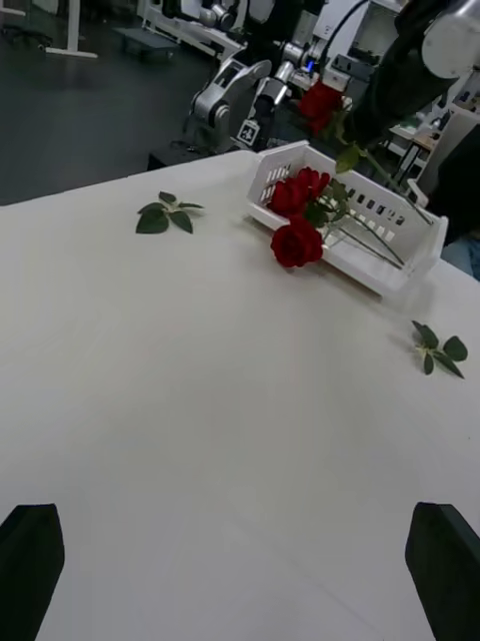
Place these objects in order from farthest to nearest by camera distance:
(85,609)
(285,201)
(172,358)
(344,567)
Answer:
(285,201) → (172,358) → (344,567) → (85,609)

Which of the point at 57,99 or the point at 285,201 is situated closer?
the point at 285,201

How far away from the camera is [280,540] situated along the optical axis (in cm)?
34.2

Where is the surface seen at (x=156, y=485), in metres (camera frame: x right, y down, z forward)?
(-0.071, 0.144, 0.342)

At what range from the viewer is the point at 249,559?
323 mm

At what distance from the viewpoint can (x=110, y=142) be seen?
2.75m

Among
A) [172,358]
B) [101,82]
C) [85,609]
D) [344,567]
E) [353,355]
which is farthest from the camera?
[101,82]

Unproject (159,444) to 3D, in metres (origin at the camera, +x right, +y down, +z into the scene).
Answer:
(-0.074, 0.117, 0.371)

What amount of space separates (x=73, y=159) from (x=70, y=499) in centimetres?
254.1

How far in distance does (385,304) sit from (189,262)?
14.34 inches

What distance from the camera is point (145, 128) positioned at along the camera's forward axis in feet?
10.39

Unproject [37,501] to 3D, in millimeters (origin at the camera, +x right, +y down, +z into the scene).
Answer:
(-156, 140, 302)

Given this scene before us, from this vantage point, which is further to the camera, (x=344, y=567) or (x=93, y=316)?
(x=93, y=316)

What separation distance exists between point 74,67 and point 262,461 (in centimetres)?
448.2

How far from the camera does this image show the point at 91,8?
532.3 centimetres

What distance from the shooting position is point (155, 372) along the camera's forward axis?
430 millimetres

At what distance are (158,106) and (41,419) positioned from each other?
3.98 metres

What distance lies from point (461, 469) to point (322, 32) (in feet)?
9.36

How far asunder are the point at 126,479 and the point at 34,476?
0.239 feet

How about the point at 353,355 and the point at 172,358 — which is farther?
the point at 353,355

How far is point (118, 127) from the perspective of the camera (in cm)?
300.2

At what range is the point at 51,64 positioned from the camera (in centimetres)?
356.0

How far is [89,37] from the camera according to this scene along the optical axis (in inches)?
185.49
